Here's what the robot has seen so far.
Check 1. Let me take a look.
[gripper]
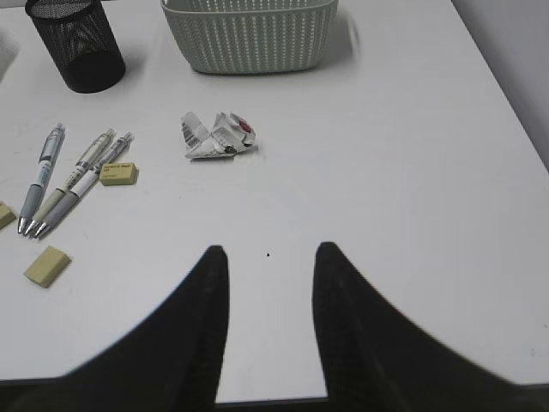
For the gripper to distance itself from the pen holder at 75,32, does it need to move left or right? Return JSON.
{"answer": "right"}
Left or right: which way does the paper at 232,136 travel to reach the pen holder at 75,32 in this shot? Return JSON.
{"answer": "left"}
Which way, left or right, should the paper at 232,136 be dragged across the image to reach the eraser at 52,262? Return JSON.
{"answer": "left"}
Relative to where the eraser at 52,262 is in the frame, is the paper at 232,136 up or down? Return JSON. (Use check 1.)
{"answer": "up"}
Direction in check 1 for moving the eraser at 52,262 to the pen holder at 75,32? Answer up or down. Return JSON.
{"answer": "up"}
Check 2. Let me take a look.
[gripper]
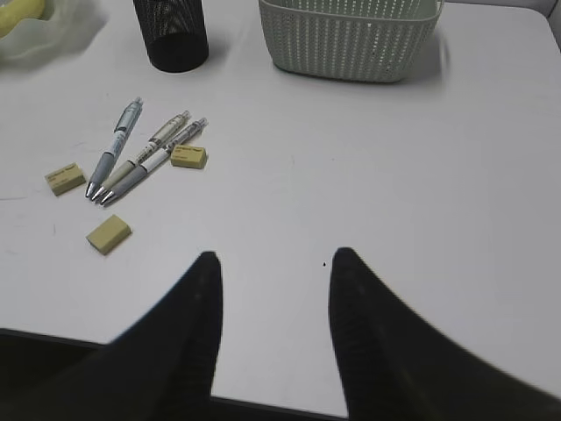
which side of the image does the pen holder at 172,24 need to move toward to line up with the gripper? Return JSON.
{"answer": "right"}
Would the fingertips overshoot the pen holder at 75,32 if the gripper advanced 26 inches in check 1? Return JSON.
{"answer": true}
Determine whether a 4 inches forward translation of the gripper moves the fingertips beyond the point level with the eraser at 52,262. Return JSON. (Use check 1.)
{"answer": false}
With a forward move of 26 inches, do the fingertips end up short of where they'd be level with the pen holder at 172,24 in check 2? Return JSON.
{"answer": false}
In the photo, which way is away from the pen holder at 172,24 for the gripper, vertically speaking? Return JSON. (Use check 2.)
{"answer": "down"}
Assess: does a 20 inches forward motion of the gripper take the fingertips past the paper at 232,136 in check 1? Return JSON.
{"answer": true}
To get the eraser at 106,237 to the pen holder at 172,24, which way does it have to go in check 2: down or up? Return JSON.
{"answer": "up"}
